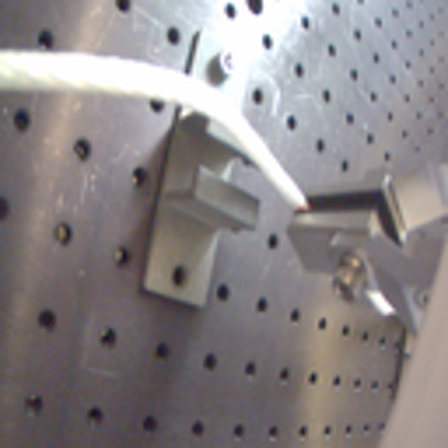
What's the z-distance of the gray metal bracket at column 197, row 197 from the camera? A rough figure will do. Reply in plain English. It's about 128 mm away.
